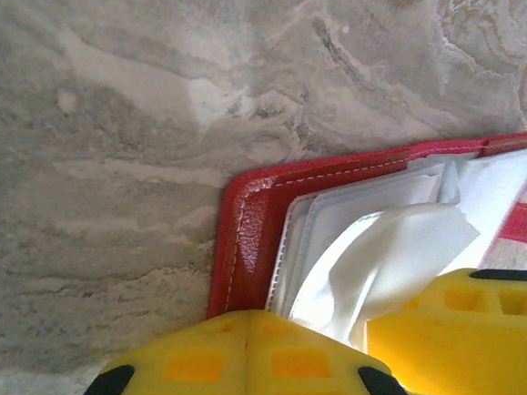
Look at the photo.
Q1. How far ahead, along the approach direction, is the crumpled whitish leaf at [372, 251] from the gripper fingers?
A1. Approximately 1.4 centimeters

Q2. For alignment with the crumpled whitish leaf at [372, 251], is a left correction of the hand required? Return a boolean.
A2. False

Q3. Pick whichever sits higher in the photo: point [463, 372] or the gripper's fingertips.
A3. The gripper's fingertips

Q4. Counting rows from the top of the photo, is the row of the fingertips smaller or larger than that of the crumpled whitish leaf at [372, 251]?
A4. Larger

